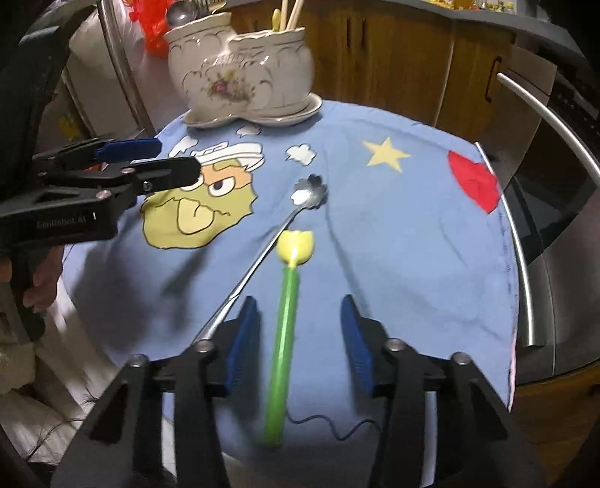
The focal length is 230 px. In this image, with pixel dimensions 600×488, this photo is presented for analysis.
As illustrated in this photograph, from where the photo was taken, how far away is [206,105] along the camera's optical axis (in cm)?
22.2

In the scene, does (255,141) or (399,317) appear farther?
(255,141)

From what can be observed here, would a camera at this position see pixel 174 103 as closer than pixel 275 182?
No

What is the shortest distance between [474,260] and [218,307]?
18.3 centimetres

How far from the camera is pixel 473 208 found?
16.3 cm

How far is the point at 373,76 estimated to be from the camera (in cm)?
76.9

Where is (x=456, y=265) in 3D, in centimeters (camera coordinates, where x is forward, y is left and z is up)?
(13.4, -11.2, -1.3)

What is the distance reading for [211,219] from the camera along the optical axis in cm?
17.5

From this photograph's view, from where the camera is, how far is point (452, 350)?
0.342ft

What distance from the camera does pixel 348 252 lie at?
149mm

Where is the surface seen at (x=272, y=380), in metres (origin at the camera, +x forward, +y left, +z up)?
(0.106, 0.013, -0.070)

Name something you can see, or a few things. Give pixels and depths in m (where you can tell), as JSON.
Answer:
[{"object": "silver flower-bowl spoon", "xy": [262, 255], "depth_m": 0.153}, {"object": "blue cartoon cloth", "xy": [394, 244], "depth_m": 0.149}, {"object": "green handle", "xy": [286, 311], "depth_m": 0.126}, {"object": "loose dark thread", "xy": [341, 439]}]

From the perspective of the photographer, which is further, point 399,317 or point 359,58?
point 359,58

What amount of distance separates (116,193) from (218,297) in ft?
0.29

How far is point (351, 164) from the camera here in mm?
199

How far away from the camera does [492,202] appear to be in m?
0.17

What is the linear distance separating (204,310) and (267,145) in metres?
0.17

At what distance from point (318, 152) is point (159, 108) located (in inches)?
39.31
